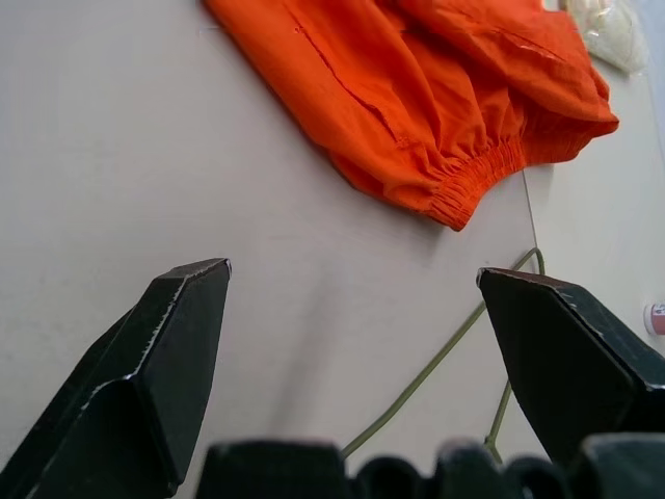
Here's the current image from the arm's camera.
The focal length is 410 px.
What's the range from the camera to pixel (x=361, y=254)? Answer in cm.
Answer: 20.3
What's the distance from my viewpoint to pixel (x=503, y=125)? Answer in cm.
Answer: 25.6
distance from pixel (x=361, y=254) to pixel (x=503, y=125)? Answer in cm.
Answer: 13.4
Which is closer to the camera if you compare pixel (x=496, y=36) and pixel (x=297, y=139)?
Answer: pixel (x=297, y=139)
